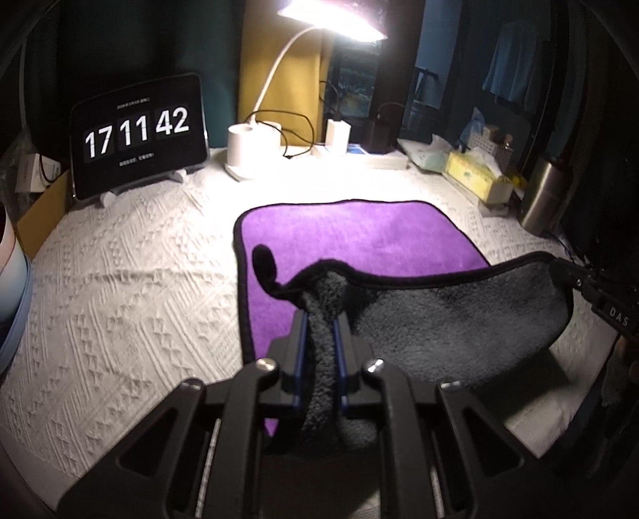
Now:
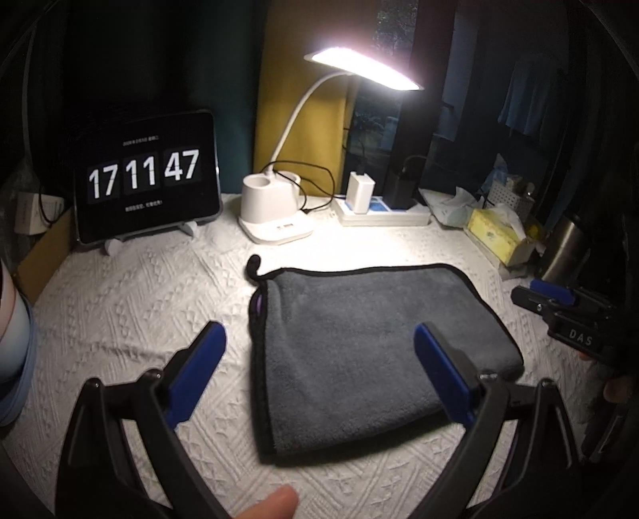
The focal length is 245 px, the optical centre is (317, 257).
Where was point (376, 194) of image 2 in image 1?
[354, 140]
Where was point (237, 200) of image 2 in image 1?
[223, 152]
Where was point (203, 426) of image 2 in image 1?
[186, 331]
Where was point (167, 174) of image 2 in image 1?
[158, 129]
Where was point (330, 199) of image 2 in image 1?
[310, 146]
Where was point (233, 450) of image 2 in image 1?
[213, 353]
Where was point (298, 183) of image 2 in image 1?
[279, 129]
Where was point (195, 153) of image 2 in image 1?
[183, 109]
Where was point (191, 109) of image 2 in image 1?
[180, 74]
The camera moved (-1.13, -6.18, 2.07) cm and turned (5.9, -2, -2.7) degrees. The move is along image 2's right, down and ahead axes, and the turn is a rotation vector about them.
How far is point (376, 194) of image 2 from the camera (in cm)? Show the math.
Match in image 1: (354, 140)
Lens distortion: too large to triangulate
Depth ≈ 46.7 cm
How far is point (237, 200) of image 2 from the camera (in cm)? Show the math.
Match in image 1: (223, 152)
Lens distortion: too large to triangulate
Depth ≈ 42.2 cm
